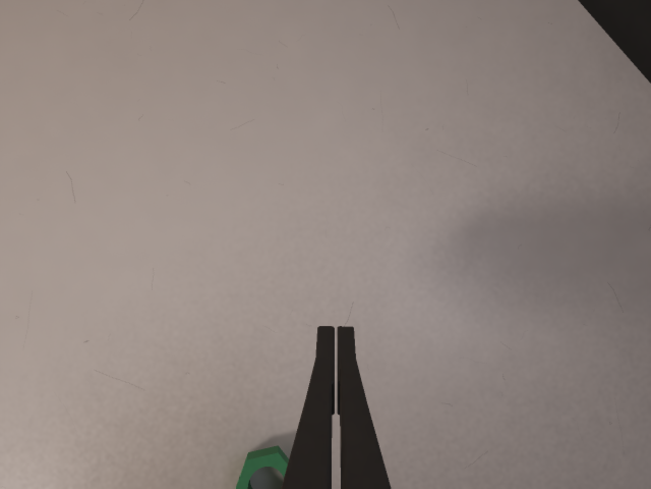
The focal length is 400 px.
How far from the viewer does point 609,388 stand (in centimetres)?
22.6

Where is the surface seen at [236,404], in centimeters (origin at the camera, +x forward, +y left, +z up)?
(20.2, 4.5, -8.0)

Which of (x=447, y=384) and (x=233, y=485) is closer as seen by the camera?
(x=233, y=485)

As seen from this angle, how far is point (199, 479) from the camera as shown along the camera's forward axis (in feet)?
0.631

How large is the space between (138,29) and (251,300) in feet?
0.583

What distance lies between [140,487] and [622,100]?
0.366 m

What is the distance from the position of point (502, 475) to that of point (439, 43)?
10.20 inches

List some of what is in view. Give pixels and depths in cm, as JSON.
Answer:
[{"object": "nut", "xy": [261, 459], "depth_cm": 18.5}]

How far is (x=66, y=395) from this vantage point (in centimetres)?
19.4

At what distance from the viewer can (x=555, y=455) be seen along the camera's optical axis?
0.214 meters

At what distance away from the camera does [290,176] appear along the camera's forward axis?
0.233m

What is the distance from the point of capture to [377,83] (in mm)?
254

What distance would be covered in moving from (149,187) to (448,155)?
176 mm

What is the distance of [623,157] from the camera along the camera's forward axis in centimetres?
26.2

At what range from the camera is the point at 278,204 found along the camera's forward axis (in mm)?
228

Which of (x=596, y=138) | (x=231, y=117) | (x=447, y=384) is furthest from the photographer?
(x=596, y=138)

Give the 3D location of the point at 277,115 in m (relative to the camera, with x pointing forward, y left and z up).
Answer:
(0.241, 0.029, 0.077)
